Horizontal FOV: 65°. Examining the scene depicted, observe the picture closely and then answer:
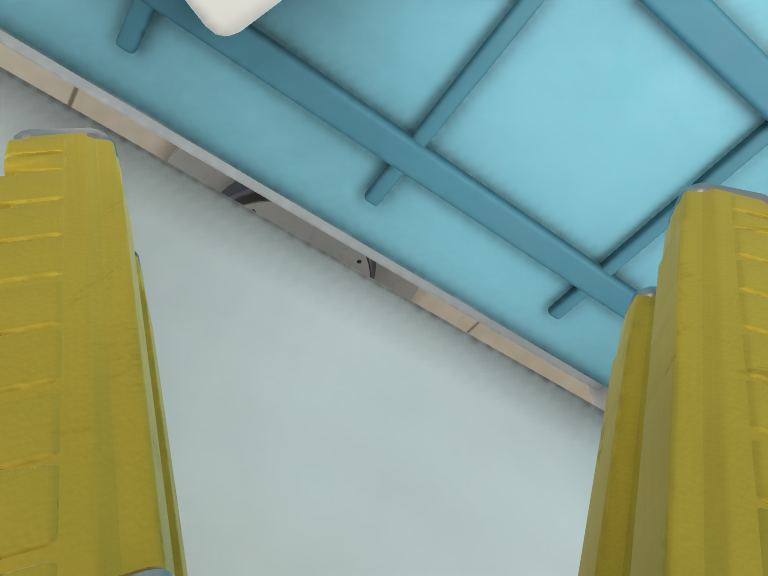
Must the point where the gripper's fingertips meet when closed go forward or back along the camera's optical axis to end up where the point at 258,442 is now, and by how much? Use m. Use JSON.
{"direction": "forward", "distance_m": 0.066}

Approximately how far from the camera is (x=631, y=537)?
99 mm

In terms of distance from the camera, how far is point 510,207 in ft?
0.927

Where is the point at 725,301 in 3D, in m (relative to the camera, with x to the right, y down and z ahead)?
(0.057, 0.002, 0.100)

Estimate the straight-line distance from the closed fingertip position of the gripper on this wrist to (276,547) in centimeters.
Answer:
11.0

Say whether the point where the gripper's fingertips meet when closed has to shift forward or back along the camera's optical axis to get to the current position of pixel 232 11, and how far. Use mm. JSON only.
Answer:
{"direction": "forward", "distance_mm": 49}

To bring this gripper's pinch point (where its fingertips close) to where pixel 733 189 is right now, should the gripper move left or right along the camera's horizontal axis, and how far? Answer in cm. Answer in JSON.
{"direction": "right", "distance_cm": 7.3}

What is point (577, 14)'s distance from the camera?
0.236 meters

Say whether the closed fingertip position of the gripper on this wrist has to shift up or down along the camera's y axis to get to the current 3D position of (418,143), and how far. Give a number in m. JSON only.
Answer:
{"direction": "up", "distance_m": 0.050}

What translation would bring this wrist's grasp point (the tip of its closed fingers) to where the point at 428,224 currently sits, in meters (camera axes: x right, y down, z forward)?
(0.019, -0.018, 0.150)

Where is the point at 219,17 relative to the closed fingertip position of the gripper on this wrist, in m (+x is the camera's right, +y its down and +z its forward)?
(-0.056, -0.075, 0.050)

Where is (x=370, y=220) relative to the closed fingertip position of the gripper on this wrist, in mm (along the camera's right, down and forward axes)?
(-9, -20, 149)

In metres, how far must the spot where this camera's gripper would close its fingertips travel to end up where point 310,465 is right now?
0.110

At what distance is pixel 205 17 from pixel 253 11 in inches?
0.62

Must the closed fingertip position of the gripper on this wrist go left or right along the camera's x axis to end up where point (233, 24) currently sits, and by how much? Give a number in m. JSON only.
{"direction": "left", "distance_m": 0.052}

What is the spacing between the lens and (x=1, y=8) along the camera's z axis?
23.8 cm

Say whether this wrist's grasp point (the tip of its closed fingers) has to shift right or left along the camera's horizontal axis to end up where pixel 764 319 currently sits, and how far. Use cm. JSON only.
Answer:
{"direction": "right", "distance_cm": 5.8}

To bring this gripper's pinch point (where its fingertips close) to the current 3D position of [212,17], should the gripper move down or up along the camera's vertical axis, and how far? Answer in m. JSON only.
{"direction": "up", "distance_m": 0.075}
